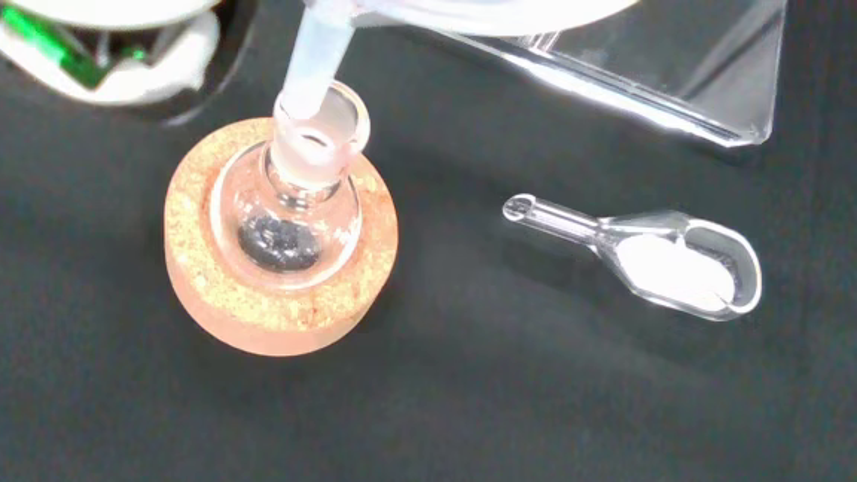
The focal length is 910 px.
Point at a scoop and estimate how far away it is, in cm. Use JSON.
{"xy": [686, 264], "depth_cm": 36.1}
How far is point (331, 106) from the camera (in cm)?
25.4
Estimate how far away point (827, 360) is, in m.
0.378
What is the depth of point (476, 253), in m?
0.353
